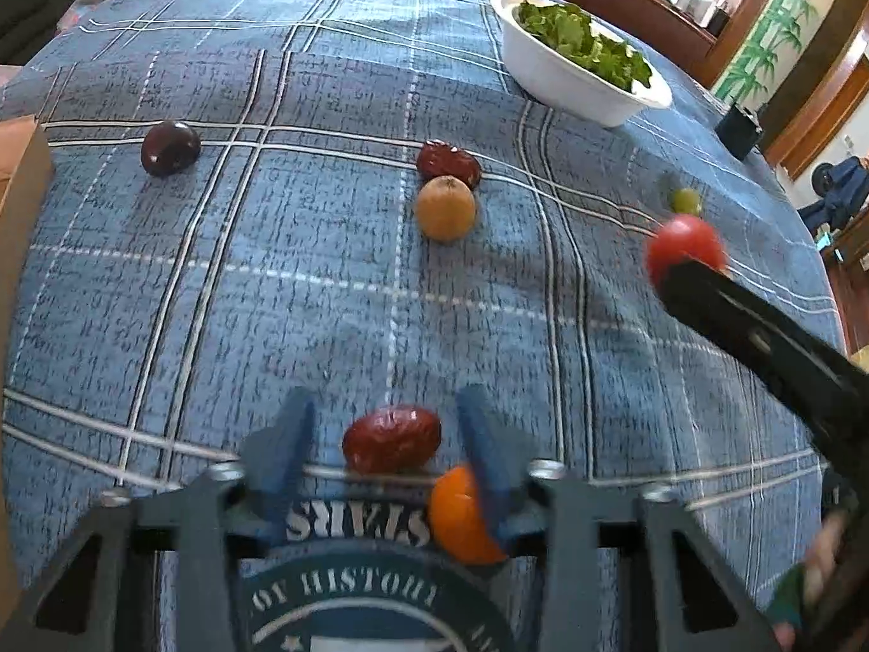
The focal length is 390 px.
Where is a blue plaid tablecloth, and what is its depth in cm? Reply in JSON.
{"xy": [309, 272], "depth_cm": 14.9}
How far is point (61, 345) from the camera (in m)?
0.115
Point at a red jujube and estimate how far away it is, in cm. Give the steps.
Position in the image: (392, 439)
Edges: (342, 439), (441, 439)
Size in pixels = 441 - 342 = 99 px
Actual size ~ 3.0 cm
Depth = focal length * actual size / size in pixels = 390 * 3.0 / 99 = 11.8 cm
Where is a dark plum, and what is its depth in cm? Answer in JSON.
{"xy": [170, 148], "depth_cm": 14.8}
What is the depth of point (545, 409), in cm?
13.8
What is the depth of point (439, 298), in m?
0.153
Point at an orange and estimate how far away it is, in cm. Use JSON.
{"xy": [462, 517], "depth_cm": 9.6}
